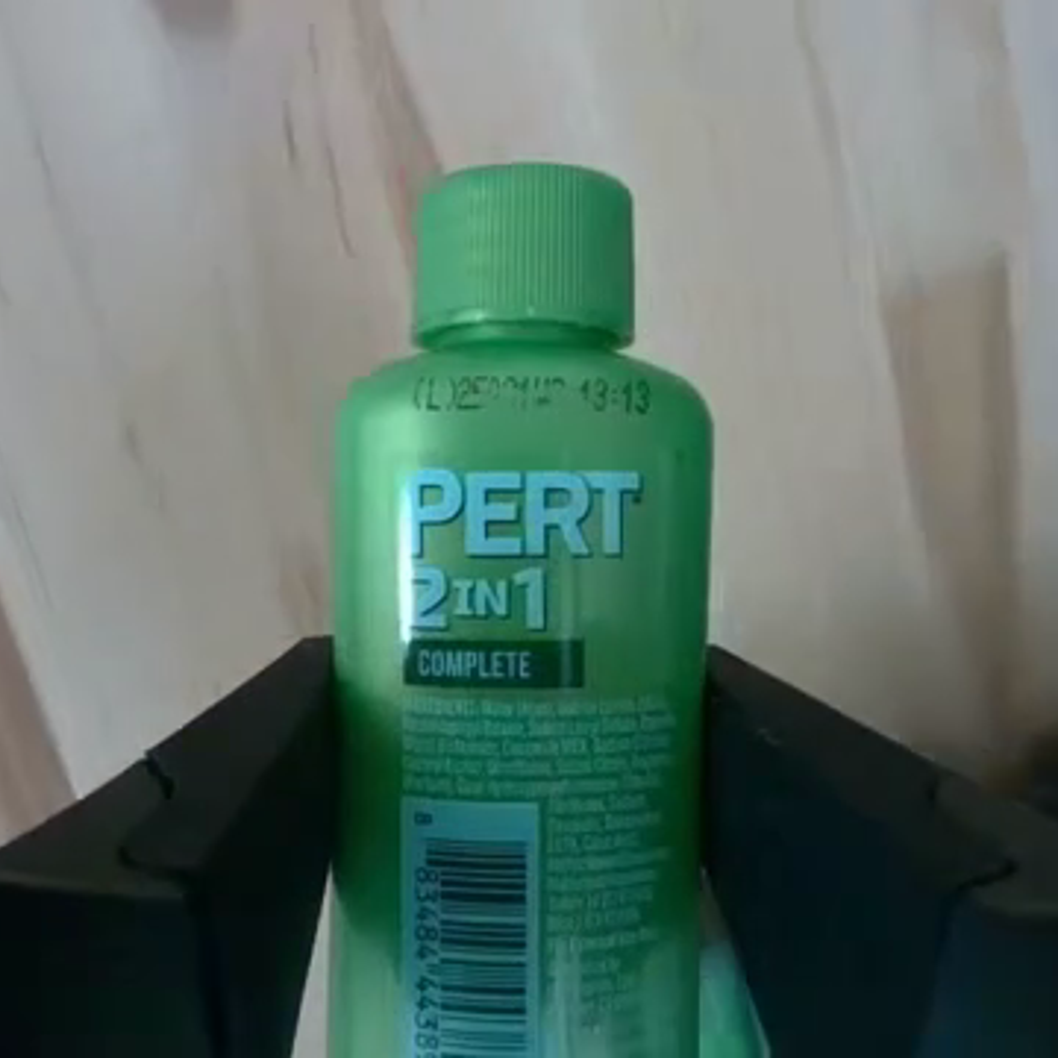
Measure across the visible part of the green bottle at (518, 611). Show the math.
Physical span ≈ 3.7 cm
Endpoints: (335, 610), (705, 614)
Span in pixels = √((705 − 335)² + (614 − 610)²) = 370 px
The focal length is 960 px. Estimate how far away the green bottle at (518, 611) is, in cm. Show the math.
Distance = focal length × physical span ÷ span in pixels = 960 × 3.7 ÷ 370 = 9.6 cm
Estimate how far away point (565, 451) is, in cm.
8.9
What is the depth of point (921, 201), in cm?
19.7
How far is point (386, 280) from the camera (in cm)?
17.9
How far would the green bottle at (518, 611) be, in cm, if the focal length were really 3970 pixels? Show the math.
Distance = focal length × physical span ÷ span in pixels = 3970 × 3.7 ÷ 370 = 39.7 cm
